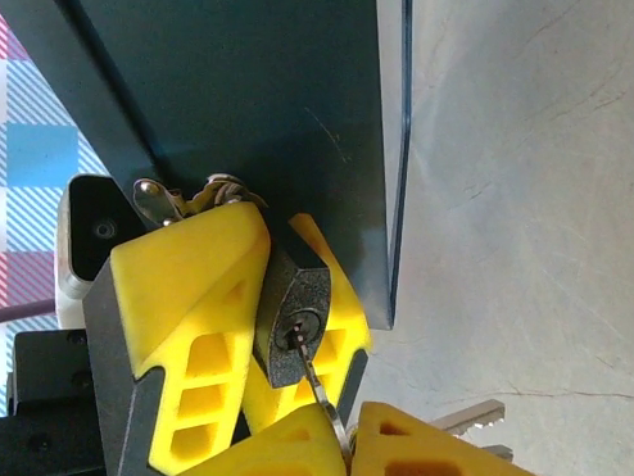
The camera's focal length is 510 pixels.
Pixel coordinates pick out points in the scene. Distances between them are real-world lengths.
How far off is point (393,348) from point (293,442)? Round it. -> Approximately 22 cm.
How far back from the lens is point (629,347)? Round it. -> Approximately 14 cm.
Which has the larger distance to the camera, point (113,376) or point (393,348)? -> Point (393,348).
